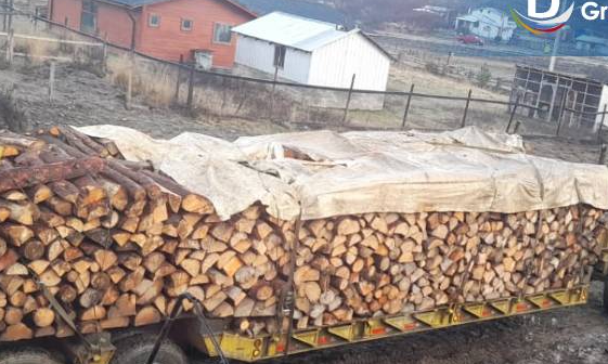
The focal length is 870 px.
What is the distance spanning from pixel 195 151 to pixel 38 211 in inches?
97.8

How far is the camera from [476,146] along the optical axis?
11209 mm

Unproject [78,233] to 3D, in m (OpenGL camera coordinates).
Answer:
(-1.75, -0.40, -6.71)

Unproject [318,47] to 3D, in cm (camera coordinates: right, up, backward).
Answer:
(52, 506, -3292)

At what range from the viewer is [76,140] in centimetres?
832

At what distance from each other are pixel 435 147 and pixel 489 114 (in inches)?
851

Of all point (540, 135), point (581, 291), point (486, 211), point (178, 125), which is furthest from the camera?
point (540, 135)

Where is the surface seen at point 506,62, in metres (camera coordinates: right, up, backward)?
(15.34, 9.04, -66.55)

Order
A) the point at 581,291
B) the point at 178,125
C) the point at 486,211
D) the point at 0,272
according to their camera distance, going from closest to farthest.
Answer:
the point at 0,272
the point at 486,211
the point at 581,291
the point at 178,125

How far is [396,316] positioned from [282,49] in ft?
86.0

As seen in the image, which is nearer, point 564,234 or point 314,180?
point 314,180

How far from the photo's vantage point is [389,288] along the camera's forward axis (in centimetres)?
898

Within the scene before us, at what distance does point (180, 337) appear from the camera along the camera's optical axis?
7.75 m

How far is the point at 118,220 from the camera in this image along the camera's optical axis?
6.91 m

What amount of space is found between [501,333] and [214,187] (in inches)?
208

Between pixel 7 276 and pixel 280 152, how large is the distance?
378 cm

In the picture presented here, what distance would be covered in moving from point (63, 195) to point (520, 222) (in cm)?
566

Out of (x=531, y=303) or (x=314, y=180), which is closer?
(x=314, y=180)

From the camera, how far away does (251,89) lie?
83.9ft

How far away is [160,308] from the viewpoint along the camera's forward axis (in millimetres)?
7284

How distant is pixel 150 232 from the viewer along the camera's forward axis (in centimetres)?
703

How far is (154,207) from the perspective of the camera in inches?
276

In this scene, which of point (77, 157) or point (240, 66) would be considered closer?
point (77, 157)
